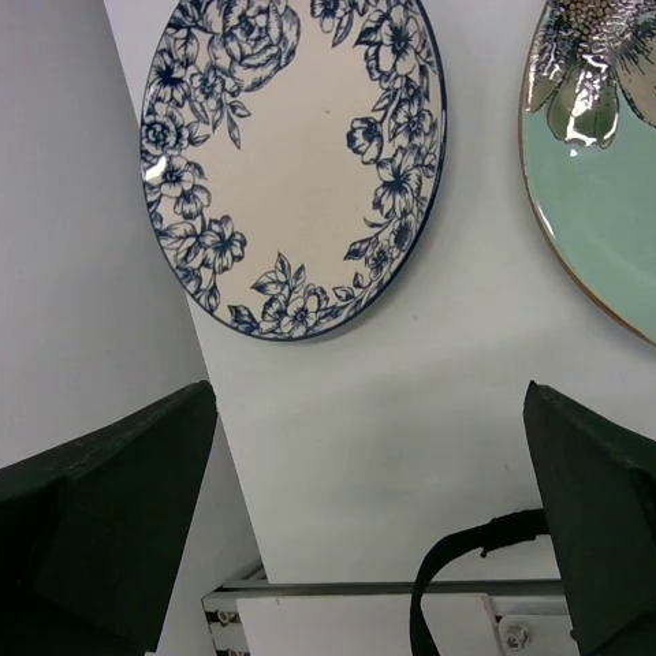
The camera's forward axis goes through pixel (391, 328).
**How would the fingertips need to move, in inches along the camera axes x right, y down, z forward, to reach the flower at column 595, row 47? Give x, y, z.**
(3.5, -5.2, 2.6)

